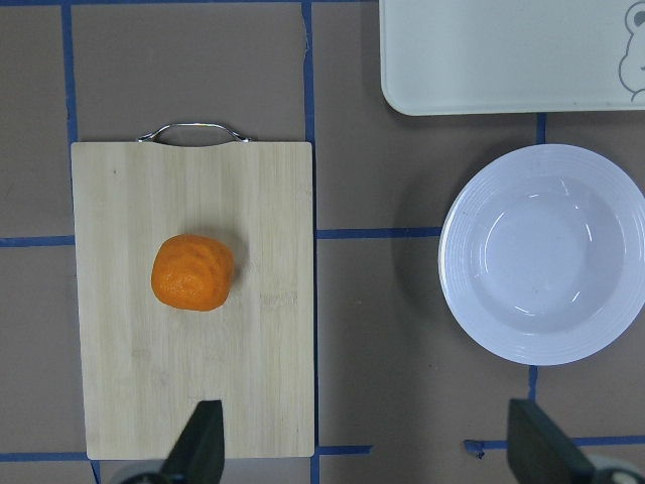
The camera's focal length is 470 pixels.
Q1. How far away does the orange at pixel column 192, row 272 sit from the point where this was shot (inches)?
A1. 16.8in

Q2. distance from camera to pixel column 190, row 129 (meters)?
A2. 0.486m

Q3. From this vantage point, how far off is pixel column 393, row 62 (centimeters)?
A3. 48.1cm

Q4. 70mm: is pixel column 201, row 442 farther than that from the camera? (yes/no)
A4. Yes

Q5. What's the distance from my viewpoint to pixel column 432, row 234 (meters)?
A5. 0.505m

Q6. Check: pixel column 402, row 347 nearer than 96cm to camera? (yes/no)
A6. Yes

